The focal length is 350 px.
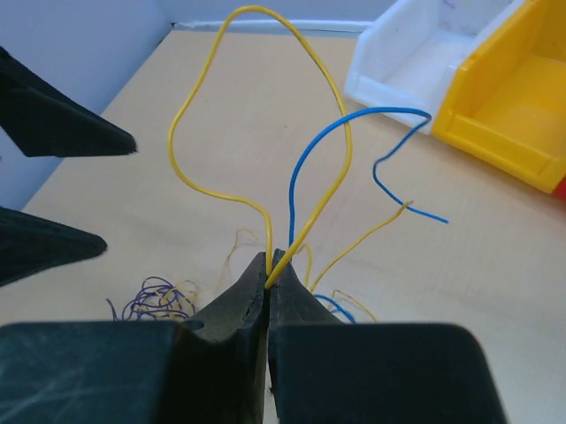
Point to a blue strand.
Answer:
(382, 109)

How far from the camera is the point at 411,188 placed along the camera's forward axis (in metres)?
0.36

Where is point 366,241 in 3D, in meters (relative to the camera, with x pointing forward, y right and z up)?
(0.349, 0.082, -0.027)

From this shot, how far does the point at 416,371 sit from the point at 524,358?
0.30 m

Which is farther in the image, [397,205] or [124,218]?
[124,218]

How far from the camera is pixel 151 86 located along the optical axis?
2.051 feet

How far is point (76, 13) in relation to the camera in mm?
602

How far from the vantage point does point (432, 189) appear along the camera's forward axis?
0.35 metres

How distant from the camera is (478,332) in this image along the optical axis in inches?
11.00

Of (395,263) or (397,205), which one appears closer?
(395,263)

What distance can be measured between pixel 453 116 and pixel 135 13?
2.142 feet

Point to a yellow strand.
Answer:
(348, 133)

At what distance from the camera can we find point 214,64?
593mm

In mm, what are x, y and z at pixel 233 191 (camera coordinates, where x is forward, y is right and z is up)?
(439, -64, 29)

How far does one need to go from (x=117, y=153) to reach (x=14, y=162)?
497 mm

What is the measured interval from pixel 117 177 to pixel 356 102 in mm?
367

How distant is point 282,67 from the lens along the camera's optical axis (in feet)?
1.74

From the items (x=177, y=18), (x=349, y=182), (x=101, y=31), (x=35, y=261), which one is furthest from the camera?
(x=177, y=18)

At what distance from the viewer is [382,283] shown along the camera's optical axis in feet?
1.06
